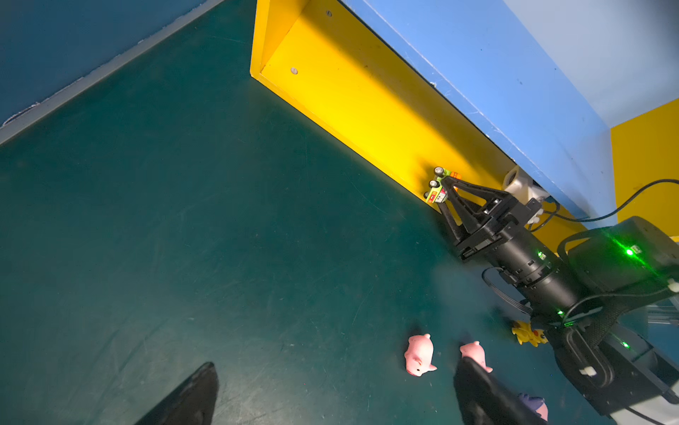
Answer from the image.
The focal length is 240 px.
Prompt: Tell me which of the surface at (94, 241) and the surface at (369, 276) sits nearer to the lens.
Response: The surface at (94, 241) and the surface at (369, 276) differ in depth, and the closer of them is the surface at (94, 241).

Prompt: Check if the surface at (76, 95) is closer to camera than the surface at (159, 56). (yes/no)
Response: Yes

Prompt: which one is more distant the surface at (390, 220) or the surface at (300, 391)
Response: From the camera's viewpoint, the farther of the surface at (390, 220) and the surface at (300, 391) is the surface at (390, 220).

